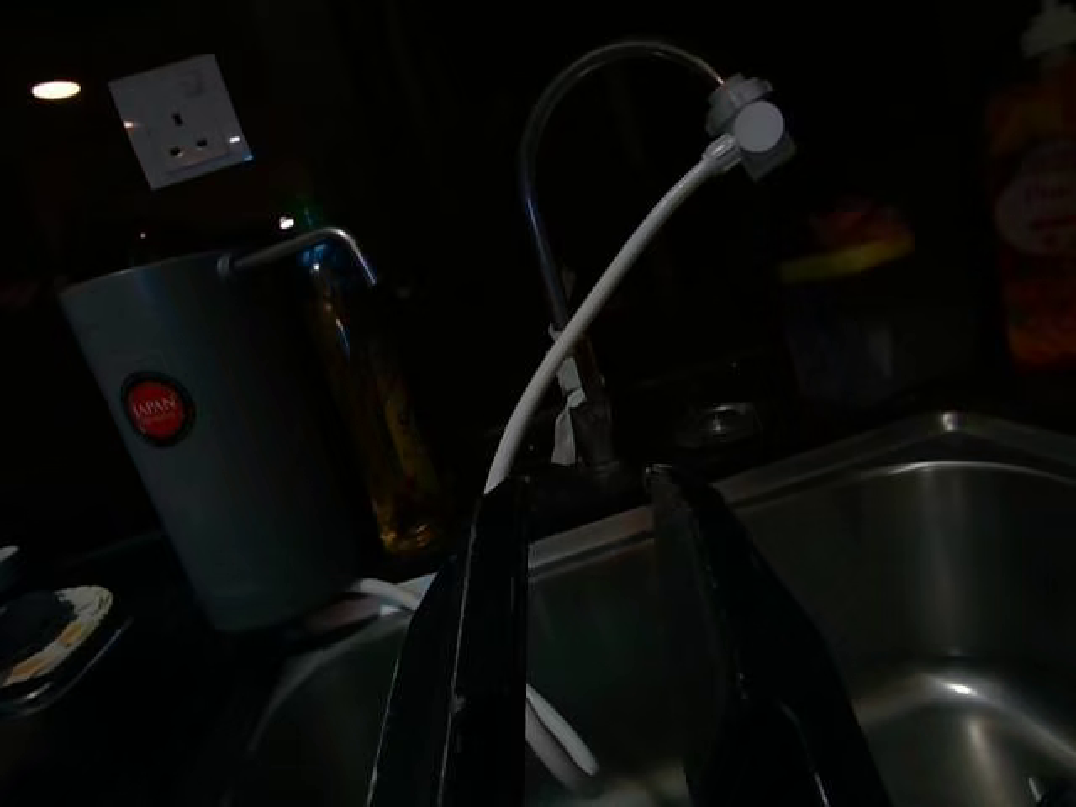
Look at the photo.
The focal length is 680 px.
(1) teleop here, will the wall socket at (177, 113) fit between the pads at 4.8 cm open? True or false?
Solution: false
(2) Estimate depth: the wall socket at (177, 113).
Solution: 53.1 cm
